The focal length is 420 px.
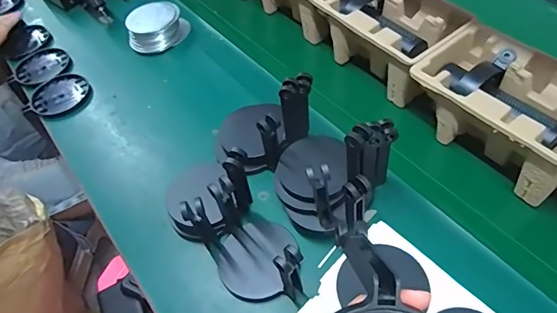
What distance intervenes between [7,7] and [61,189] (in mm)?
446

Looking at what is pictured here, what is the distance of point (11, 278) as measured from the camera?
0.698 meters

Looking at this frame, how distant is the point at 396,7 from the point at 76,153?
0.558 metres

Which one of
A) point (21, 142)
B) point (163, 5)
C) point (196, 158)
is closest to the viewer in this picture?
point (196, 158)

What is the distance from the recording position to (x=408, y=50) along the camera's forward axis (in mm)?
617

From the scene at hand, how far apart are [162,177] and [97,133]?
163mm

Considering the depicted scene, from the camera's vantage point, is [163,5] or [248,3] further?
[248,3]

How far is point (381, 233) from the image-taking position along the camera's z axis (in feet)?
1.588

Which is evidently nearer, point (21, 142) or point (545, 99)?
point (545, 99)

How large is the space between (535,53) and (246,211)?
1.417 ft

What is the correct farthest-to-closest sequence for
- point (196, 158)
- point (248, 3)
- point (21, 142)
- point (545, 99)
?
1. point (21, 142)
2. point (248, 3)
3. point (196, 158)
4. point (545, 99)

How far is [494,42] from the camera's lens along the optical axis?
56.8 centimetres

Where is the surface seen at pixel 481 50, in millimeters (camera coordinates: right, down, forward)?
(294, -154, 599)

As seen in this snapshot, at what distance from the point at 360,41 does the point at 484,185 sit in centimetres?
29.4

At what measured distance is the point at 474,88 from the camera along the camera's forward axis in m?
0.525

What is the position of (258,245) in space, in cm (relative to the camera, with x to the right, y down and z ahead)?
(-2.4, 11.2, 53.5)

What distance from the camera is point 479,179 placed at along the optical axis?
0.608 m

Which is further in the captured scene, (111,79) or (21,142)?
(21,142)

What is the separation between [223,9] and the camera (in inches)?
37.20

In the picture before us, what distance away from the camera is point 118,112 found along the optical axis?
715mm

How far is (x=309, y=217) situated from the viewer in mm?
512

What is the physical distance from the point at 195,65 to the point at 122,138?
7.75 inches

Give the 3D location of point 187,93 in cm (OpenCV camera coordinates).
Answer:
(-15.6, -10.9, 72.7)
